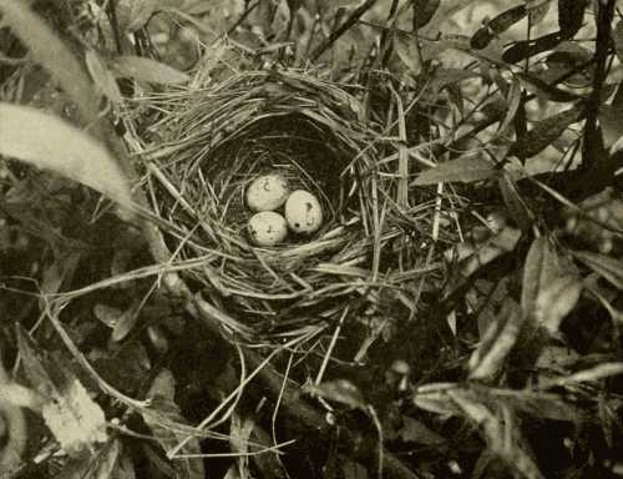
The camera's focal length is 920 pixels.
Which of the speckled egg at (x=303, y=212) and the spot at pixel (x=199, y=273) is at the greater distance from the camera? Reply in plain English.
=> The farther one is the speckled egg at (x=303, y=212).
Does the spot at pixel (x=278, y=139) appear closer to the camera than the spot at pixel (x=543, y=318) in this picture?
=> no
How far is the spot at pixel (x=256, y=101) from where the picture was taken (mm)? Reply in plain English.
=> 391 mm or so.
